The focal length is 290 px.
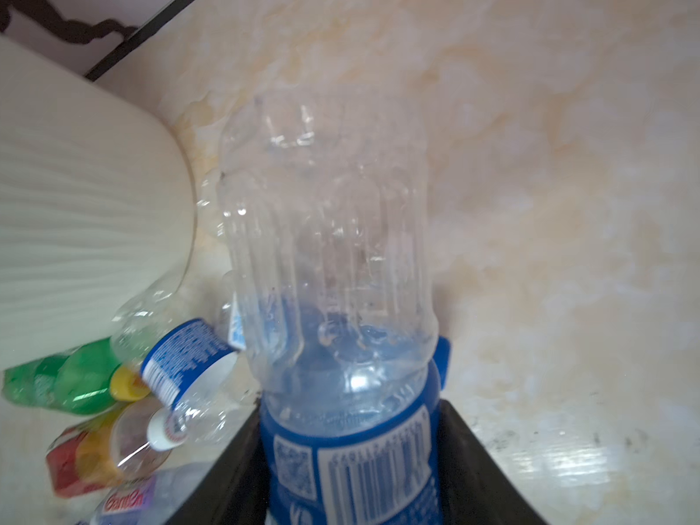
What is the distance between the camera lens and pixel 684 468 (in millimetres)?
166

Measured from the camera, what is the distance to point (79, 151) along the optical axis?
0.190m

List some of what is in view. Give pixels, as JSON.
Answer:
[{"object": "blue-labelled bottle", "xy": [331, 228]}]

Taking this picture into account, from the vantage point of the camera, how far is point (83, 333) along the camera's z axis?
0.766 ft

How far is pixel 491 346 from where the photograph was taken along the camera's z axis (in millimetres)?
196

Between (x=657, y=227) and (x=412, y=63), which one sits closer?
(x=657, y=227)

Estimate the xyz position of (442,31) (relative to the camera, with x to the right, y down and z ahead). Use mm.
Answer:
(65, -153, 200)

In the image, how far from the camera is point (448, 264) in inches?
8.00

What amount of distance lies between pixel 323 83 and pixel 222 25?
124mm

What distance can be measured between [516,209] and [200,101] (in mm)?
287

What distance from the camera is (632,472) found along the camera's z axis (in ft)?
0.571

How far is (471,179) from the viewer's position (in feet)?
0.647

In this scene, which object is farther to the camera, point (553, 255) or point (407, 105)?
point (407, 105)

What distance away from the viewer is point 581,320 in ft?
0.588

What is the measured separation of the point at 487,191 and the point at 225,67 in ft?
0.819

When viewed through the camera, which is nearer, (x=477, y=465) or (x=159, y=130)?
(x=477, y=465)

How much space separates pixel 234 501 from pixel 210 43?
0.332 meters

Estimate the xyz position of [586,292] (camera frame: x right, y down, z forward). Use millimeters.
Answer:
(144, 17, 178)
